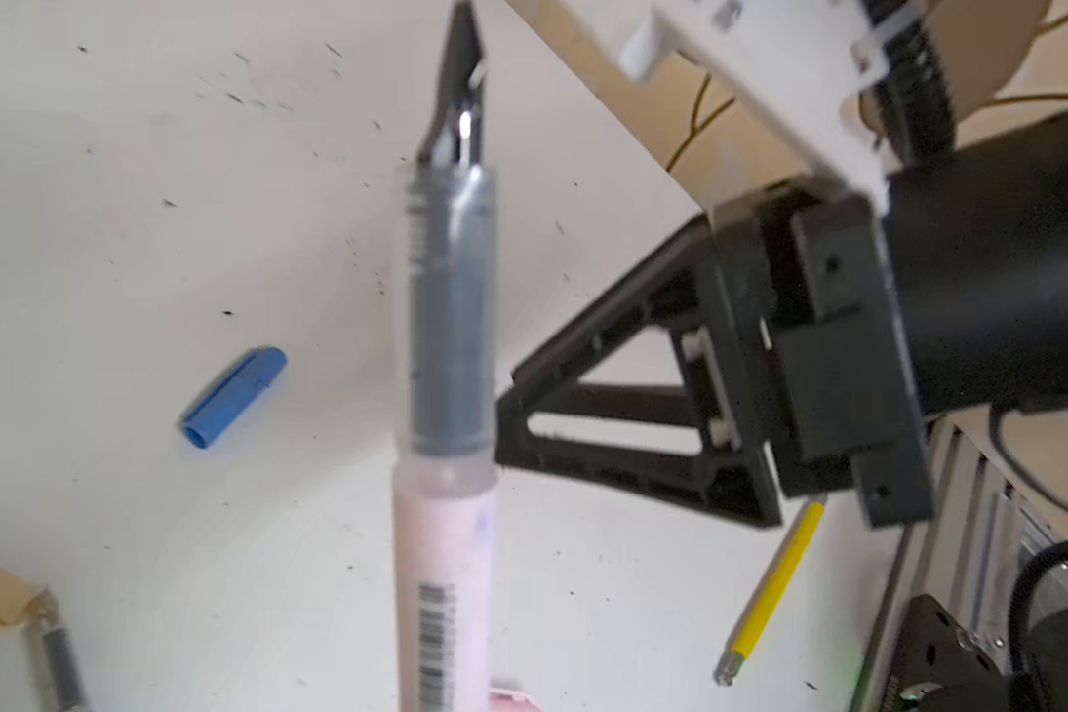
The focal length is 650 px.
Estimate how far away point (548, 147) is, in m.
0.51
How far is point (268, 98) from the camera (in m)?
0.40
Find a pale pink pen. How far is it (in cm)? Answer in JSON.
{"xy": [449, 233], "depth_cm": 6.0}
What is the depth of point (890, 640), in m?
0.41
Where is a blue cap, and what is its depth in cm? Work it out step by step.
Location: (247, 379)
Opposite edges: (188, 439), (276, 348)
Span in pixels = sqrt((276 - 188)**2 + (439 - 348)**2) = 127 px
Physical span ~ 5.7 cm
Depth = focal length * physical span / span in pixels = 650 * 5.7 / 127 = 29.2 cm
